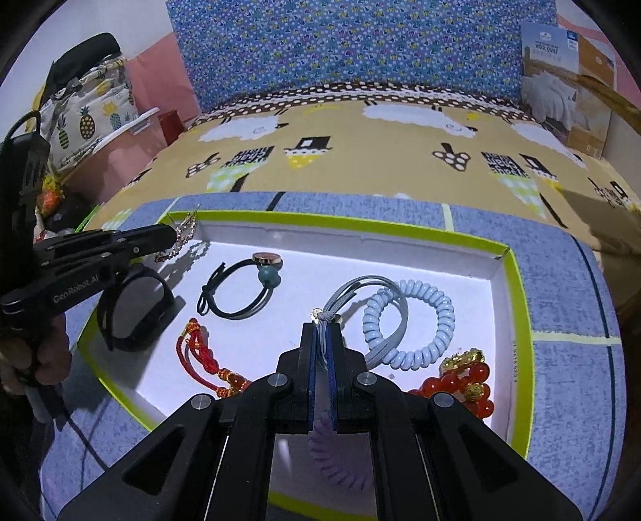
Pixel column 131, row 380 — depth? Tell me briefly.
128 mm, roughly.
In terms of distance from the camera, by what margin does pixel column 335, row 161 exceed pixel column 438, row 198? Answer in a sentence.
That's about 107 mm.
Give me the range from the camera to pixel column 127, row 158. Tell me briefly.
About 665 mm.
